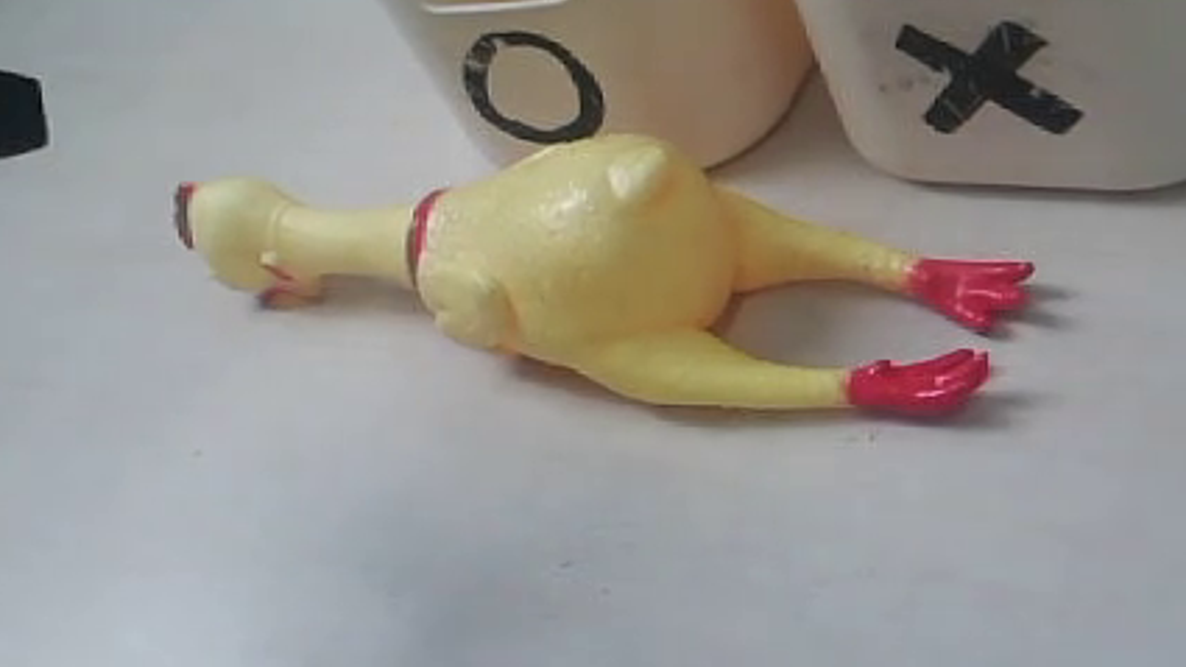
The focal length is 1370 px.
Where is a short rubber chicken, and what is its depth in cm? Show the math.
Pixel: (590, 260)
Opposite edges: (568, 367), (629, 138)
Size in pixels = sqrt((629 - 568)^2 + (367 - 138)^2) = 237 px
Actual size: about 8.1 cm
Depth = focal length * actual size / size in pixels = 1370 * 8.1 / 237 = 46.8 cm
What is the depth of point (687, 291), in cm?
46.8
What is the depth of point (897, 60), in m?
0.458
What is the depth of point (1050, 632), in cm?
38.5
